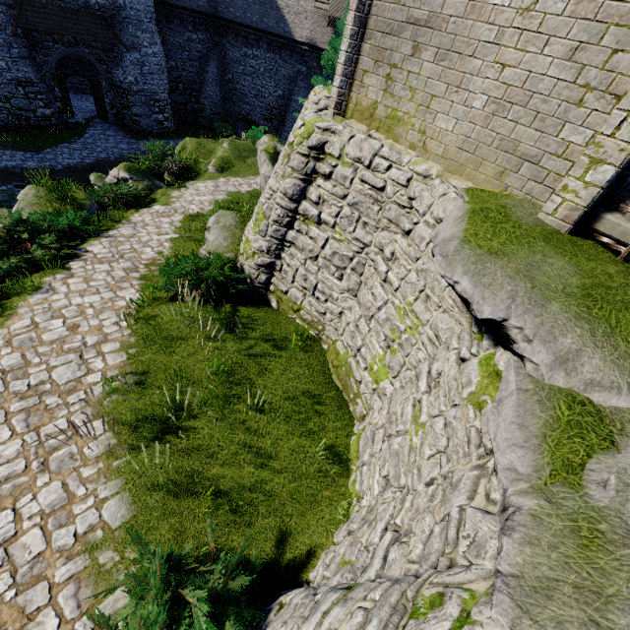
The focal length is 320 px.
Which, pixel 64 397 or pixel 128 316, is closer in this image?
pixel 64 397

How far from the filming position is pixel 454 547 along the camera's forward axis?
240 centimetres

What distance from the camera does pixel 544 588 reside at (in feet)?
5.66

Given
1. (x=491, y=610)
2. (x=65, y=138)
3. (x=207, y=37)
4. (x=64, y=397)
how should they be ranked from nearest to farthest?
(x=491, y=610) → (x=64, y=397) → (x=65, y=138) → (x=207, y=37)

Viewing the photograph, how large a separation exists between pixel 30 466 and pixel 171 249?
22.8 ft

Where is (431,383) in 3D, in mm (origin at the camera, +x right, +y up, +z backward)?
(1697, -995, -4582)

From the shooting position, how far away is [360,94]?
244 inches

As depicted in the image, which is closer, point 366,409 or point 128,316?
point 366,409

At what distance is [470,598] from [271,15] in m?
33.8

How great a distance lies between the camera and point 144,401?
573 cm

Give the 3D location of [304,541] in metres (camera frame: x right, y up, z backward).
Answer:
(-0.15, -3.33, -4.62)

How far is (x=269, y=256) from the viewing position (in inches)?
320

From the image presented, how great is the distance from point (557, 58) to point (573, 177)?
1.56 metres

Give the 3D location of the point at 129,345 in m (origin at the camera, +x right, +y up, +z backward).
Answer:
(-3.85, -0.62, -6.54)

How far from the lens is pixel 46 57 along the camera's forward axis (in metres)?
20.8

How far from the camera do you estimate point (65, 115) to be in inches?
902

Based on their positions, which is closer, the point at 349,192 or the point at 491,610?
the point at 491,610

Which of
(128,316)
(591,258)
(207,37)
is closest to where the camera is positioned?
(591,258)

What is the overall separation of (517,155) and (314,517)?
630 centimetres

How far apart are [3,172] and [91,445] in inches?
764

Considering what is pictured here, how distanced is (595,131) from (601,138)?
0.47 metres

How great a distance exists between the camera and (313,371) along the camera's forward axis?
23.3ft

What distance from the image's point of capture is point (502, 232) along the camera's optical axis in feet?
12.4
